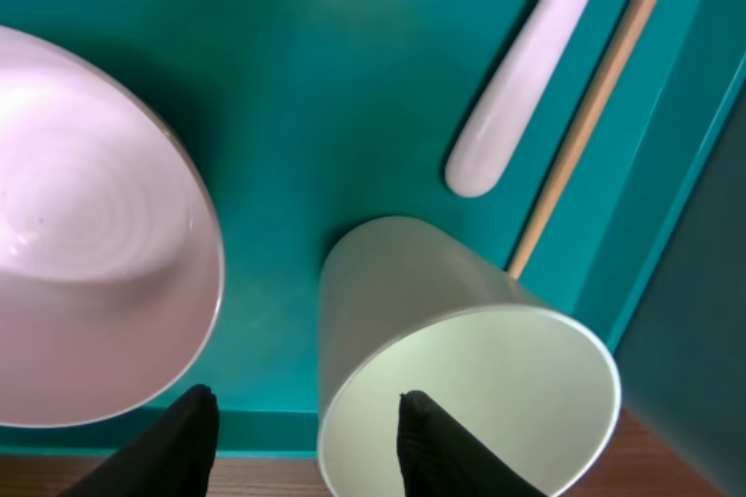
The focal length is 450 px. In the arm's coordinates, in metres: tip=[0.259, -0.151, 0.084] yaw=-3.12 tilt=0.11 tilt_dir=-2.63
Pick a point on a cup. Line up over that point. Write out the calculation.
Cup: pixel (448, 351)
Going straight down, the gripper lands at: (285, 245)
Error right in the image ≈ 0.062 m
Error up in the image ≈ -0.035 m
Image right, in the arm's axes = (cos(yaw), sin(yaw)) = (cos(-3.12), sin(-3.12)) = (-1.000, -0.022)
Image up, in the arm's axes = (-sin(yaw), cos(yaw)) = (0.022, -1.000)
Move = error right · image right + error up · image up = 0.062 · (-1.000, -0.022) + (-0.035) · (0.022, -1.000) = (-0.063, 0.034) m
Target = tip + move = (0.259, -0.151) + (-0.063, 0.034) = (0.196, -0.117) m
Distance to move = √((-0.063)² + 0.034²) = 0.072 m
Lined up to begin with (within 0.02 m)? 0.072 ≥ 0.02, so no
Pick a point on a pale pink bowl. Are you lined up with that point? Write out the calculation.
Pale pink bowl: pixel (46, 240)
Going straight down, the gripper lands at: (285, 245)
Error right in the image ≈ -0.089 m
Error up in the image ≈ 0.006 m
Image right, in the arm's axes = (cos(yaw), sin(yaw)) = (cos(-3.12), sin(-3.12)) = (-1.000, -0.022)
Image up, in the arm's axes = (-sin(yaw), cos(yaw)) = (0.022, -1.000)
Move = error right · image right + error up · image up = -0.089 · (-1.000, -0.022) + 0.006 · (0.022, -1.000) = (0.089, -0.004) m
Target = tip + move = (0.259, -0.151) + (0.089, -0.004) = (0.348, -0.155) m
Distance to move = √(0.089² + (-0.004)²) = 0.089 m
Lined up (within 0.02 m)? 0.089 ≥ 0.02, so no
